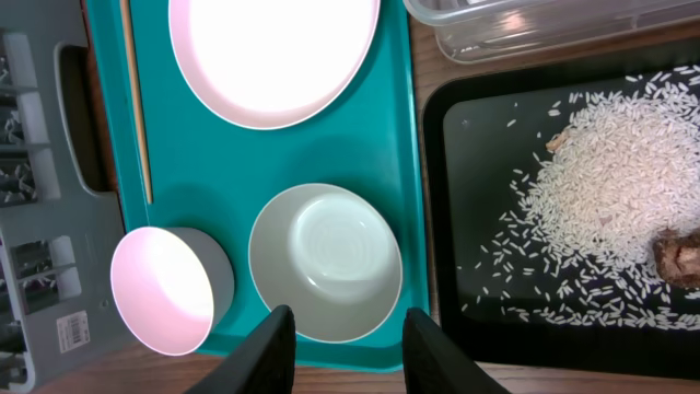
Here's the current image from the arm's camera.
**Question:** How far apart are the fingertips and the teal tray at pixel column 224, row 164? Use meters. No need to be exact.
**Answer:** about 0.27 meters

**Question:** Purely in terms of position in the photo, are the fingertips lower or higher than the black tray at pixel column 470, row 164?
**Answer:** lower

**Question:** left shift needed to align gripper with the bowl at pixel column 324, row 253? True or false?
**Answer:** true

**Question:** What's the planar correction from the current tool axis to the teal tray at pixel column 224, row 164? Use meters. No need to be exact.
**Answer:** left by 0.12 meters, then down by 0.04 meters

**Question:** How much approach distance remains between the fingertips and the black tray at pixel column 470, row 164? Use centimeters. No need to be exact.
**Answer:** about 17 centimeters

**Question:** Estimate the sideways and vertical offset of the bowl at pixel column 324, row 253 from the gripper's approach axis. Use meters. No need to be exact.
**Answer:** left by 0.02 meters, then down by 0.10 meters

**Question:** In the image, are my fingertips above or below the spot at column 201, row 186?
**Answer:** below

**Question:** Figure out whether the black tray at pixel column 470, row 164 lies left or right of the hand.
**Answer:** right

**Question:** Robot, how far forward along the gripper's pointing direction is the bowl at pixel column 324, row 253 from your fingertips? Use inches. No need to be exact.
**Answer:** about 7 inches

